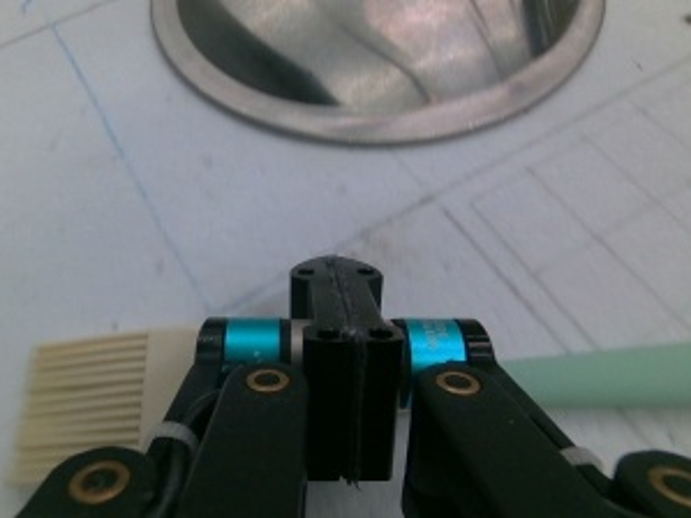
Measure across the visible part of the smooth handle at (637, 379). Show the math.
True size ≈ 1.3 cm
Endpoints: (637, 348), (637, 405)
Size in the image = 405 - 348 = 57 px
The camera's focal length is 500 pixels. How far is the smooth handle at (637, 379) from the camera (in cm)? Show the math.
Depth = focal length * true size / size in the image = 500 * 1.3 / 57 = 11.4 cm
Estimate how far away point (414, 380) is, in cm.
7.4
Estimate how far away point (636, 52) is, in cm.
14.9
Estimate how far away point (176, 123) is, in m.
0.15
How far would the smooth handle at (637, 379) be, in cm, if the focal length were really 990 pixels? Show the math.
Depth = focal length * true size / size in the image = 990 * 1.3 / 57 = 22.6 cm
